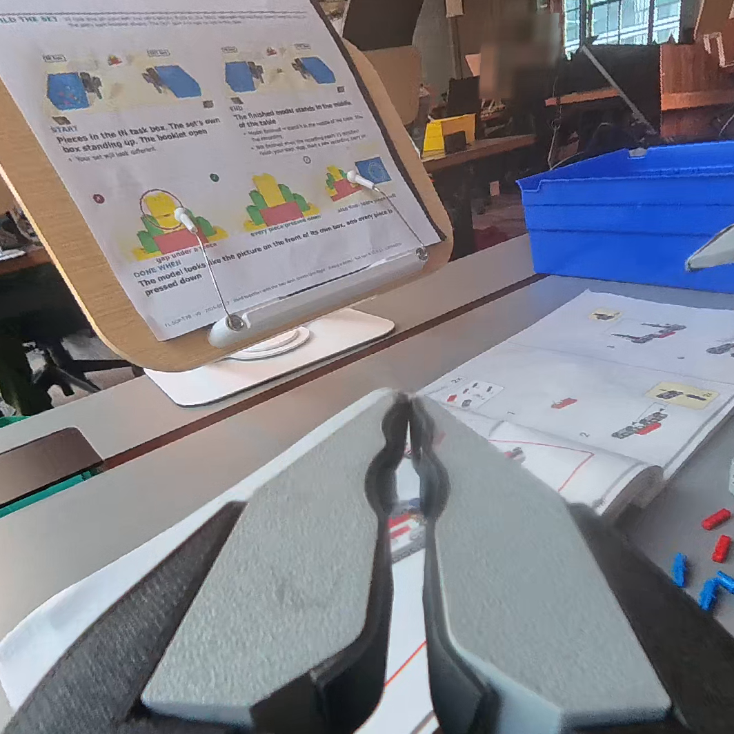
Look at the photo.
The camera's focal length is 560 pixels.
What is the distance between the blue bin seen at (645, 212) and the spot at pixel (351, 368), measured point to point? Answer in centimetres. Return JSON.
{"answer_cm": 30.9}
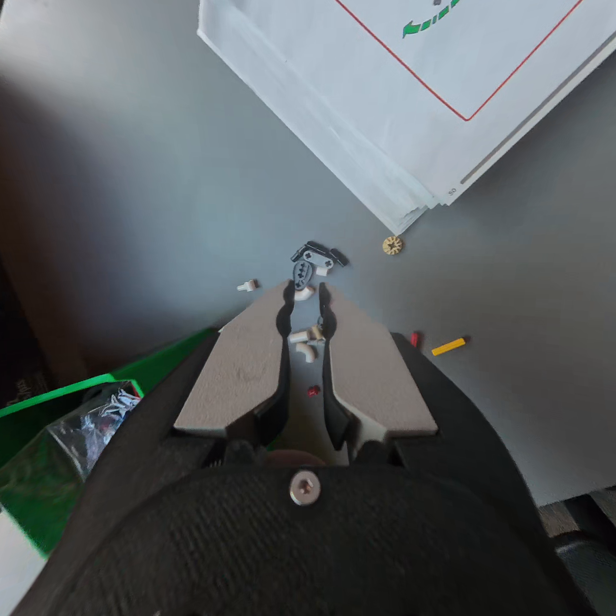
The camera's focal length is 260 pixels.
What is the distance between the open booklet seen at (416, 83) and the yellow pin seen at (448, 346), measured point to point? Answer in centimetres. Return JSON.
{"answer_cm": 16.8}
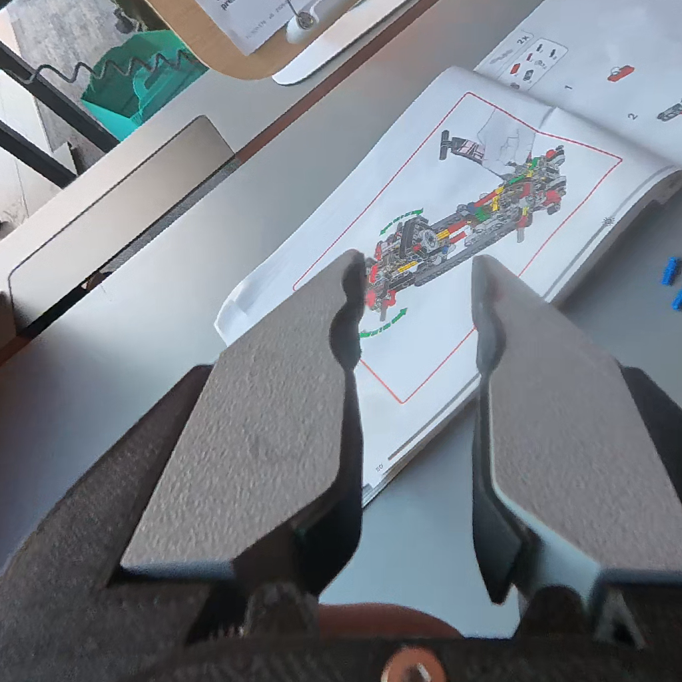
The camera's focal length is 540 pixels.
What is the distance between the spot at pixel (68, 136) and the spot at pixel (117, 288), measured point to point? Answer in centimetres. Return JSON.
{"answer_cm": 222.6}
